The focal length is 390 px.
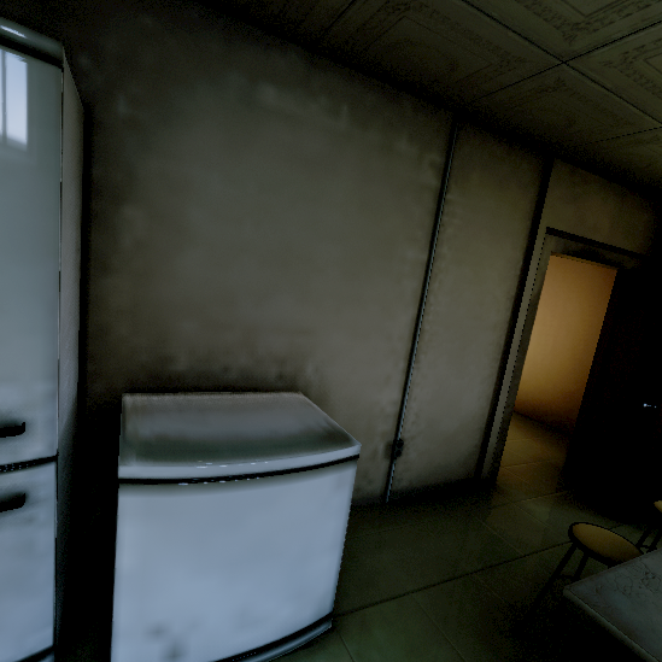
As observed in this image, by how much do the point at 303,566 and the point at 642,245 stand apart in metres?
4.22

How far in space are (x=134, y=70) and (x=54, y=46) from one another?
715mm

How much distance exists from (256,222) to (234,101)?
22.9 inches

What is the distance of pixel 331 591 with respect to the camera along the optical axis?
1764mm

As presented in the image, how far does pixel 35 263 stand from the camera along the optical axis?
1.20 meters

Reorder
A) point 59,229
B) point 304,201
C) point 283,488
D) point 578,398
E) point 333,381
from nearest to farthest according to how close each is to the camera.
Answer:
1. point 59,229
2. point 283,488
3. point 304,201
4. point 333,381
5. point 578,398

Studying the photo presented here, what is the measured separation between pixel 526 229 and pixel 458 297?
2.68ft

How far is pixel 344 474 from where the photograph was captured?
1.65 metres

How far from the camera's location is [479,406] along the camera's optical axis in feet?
10.7

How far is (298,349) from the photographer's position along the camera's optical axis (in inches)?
94.2

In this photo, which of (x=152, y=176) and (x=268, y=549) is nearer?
(x=268, y=549)

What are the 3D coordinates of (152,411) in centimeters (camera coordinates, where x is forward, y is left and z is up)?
(170, 80, -37)

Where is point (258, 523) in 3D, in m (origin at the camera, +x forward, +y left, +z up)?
(1.46, 0.28, -0.75)

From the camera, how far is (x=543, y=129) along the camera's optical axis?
2.64m

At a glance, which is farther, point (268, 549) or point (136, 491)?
point (268, 549)

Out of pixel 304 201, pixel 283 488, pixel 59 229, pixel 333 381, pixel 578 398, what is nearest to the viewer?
pixel 59 229

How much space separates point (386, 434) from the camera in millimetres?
2853

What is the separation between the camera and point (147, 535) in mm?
1308

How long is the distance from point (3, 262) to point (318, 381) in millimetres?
1714

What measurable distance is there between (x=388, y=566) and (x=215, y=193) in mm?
2351

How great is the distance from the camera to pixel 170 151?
189cm

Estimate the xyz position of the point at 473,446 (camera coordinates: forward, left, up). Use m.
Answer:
(3.33, -1.23, -1.01)

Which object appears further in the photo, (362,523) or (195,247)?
(362,523)
